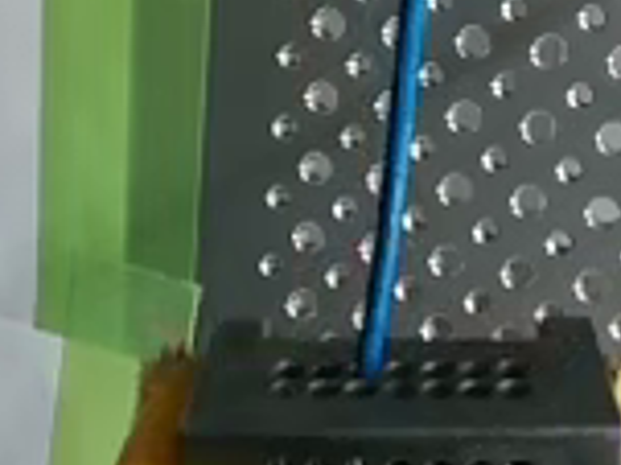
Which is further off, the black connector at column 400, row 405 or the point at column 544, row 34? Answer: the point at column 544, row 34
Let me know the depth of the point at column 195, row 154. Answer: 35.5 cm
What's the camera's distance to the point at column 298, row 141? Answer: 34.5 cm
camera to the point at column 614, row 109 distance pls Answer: 31.6 cm
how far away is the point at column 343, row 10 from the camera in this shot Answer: 33.3 cm
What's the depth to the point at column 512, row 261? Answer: 33.3 cm
